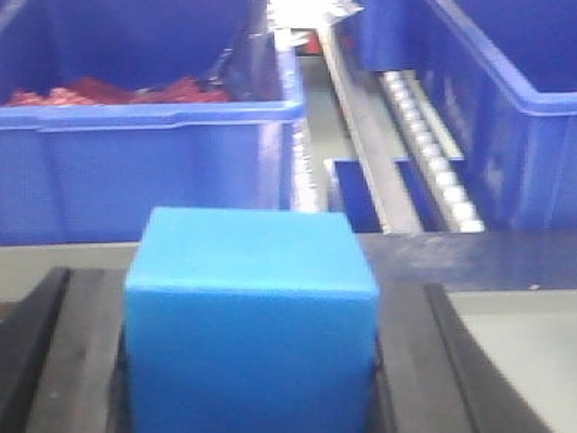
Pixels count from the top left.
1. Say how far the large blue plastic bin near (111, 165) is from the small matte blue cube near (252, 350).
23.5 in
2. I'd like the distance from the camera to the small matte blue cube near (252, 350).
3.9 in
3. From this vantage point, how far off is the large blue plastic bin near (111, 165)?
26.4 in
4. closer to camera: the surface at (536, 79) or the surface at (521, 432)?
the surface at (521, 432)
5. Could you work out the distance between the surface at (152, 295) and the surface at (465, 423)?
1.6 in
